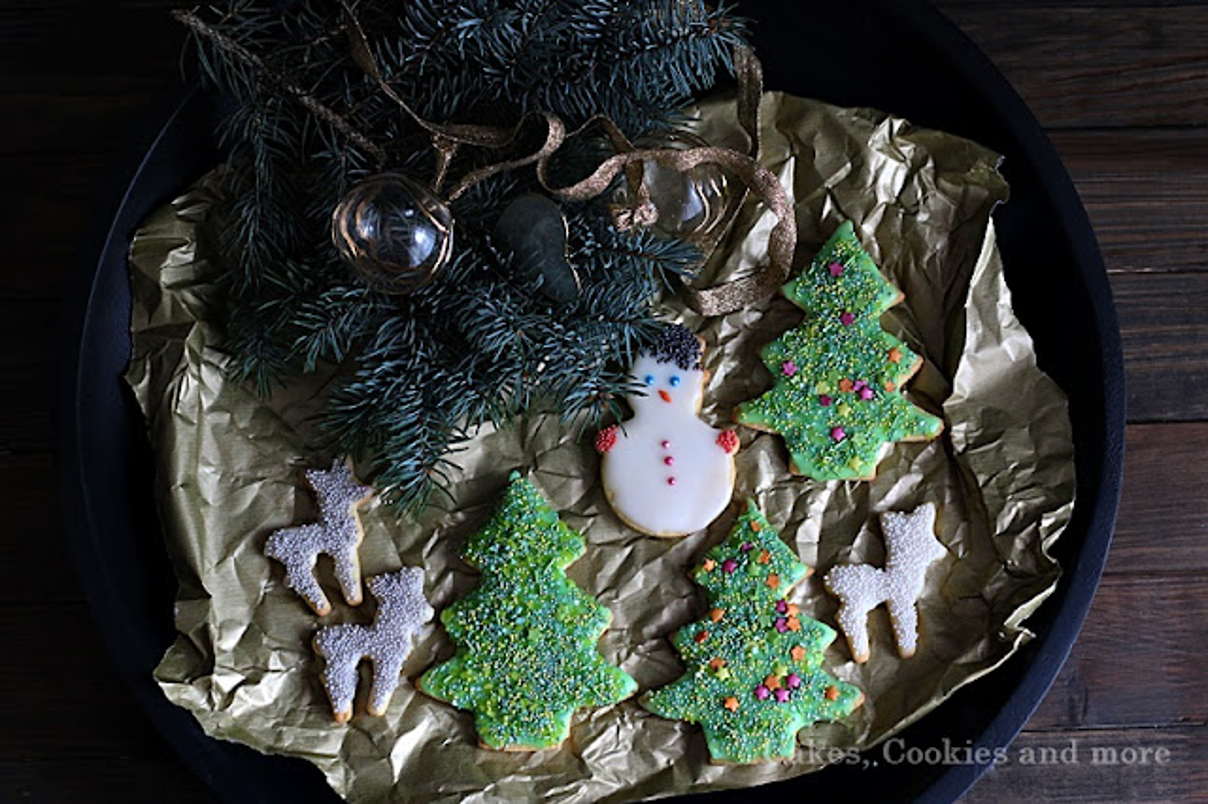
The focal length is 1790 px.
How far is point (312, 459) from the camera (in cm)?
65.5
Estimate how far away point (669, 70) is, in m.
0.606
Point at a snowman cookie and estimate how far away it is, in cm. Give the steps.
Location: (669, 446)
Edges: (665, 535), (672, 325)
Apparent size = √((672 - 665)² + (535 - 325)²) = 210 px
Real size ≈ 7.6 cm
Depth = focal length × real size / apparent size = 1790 × 7.6 / 210 = 64.8 cm
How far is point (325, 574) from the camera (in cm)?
65.3
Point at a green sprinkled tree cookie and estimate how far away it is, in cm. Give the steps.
Location: (525, 633)
Edges: (516, 472), (527, 750)
Apparent size = √((527 - 516)² + (750 - 472)²) = 278 px
Real size ≈ 9.9 cm
Depth = focal length × real size / apparent size = 1790 × 9.9 / 278 = 63.7 cm
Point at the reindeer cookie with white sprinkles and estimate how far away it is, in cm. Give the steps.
Location: (888, 582)
Edges: (852, 655), (929, 504)
Apparent size = √((929 - 852)² + (655 - 504)²) = 169 px
Real size ≈ 6.0 cm
Depth = focal length × real size / apparent size = 1790 × 6.0 / 169 = 63.6 cm
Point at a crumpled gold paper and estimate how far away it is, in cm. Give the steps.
Location: (627, 569)
Edges: (182, 599), (1057, 395)
Apparent size = √((1057 - 182)² + (599 - 395)²) = 898 px
Real size ≈ 32.5 cm
Depth = focal length × real size / apparent size = 1790 × 32.5 / 898 = 64.8 cm
